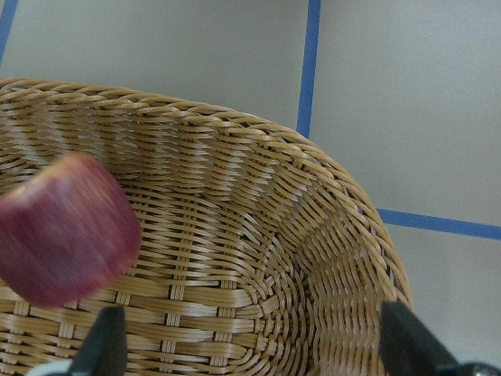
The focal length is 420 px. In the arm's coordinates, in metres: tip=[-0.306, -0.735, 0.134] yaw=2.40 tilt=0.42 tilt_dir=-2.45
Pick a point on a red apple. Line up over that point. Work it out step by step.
Red apple: pixel (54, 229)
Going straight down, the gripper lands at: (229, 306)
Gap right in the picture ≈ -0.094 m
Gap up in the picture ≈ 0.041 m
Picture right, in the arm's axes = (cos(yaw), sin(yaw)) = (cos(2.40), sin(2.40)) = (-0.737, 0.675)
Picture up, in the arm's axes = (-sin(yaw), cos(yaw)) = (-0.675, -0.737)
Move = gap right × picture right + gap up × picture up = -0.094 × (-0.737, 0.675) + 0.041 × (-0.675, -0.737) = (0.042, -0.094) m
New position = tip + move = (-0.306, -0.735) + (0.042, -0.094) = (-0.264, -0.829) m
Distance to move = √(0.042² + (-0.094)²) = 0.103 m
Lined up already (within 0.02 m)? 0.103 ≥ 0.02, so no
